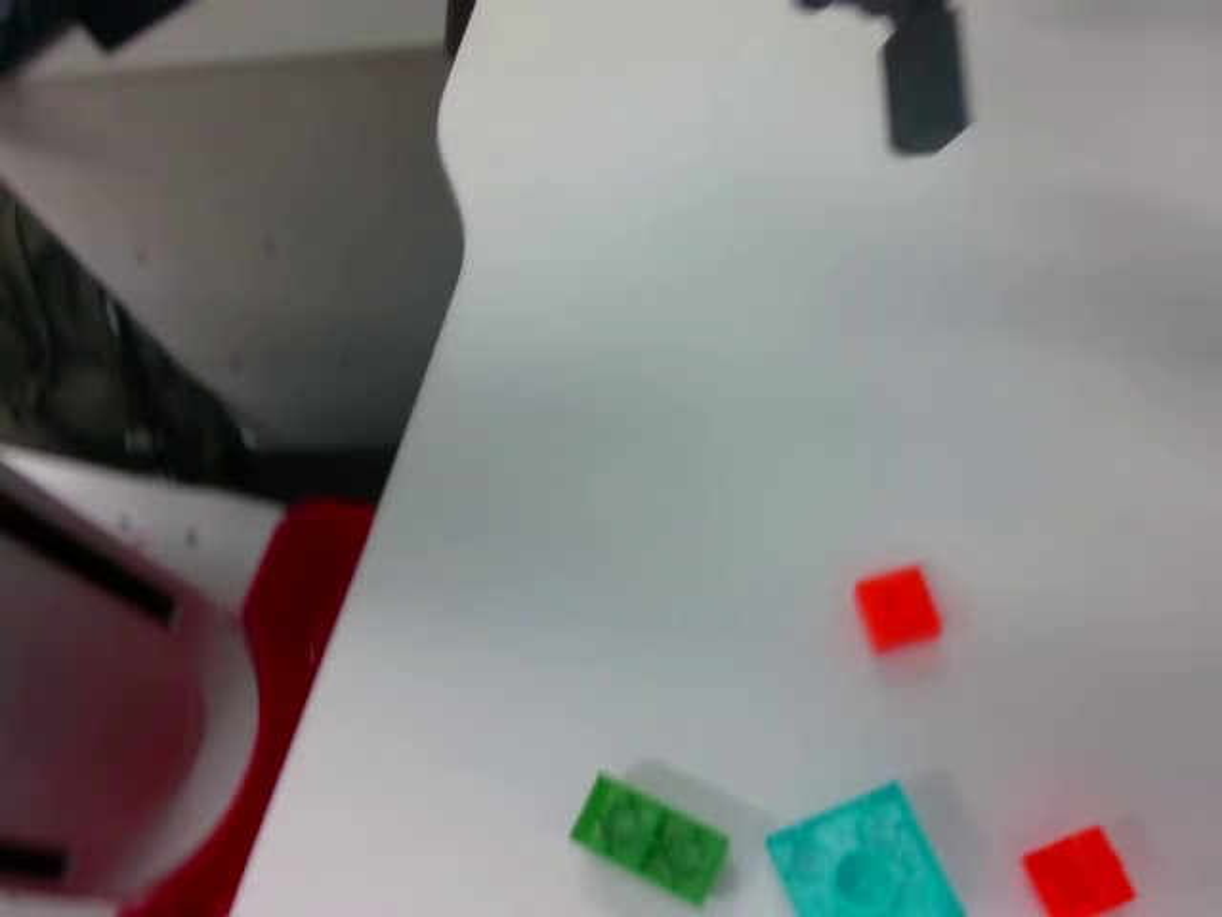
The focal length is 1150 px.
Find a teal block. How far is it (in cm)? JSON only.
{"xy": [860, 860], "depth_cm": 24.3}
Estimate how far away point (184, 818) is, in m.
0.69
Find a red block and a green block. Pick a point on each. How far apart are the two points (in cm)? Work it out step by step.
Red block: at (892, 600), depth ~ 26.6 cm
Green block: at (625, 826), depth ~ 25.3 cm
Offset in the image plane ~ 7.8 cm
Depth offset = 26.6 - 25.3 = 1.3 cm
Distance = sqrt(offset in the image plane**2 + depth offset**2) = sqrt(7.8**2 + 1.3**2) = 7.9 cm
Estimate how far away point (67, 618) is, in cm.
58.8
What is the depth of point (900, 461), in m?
0.29
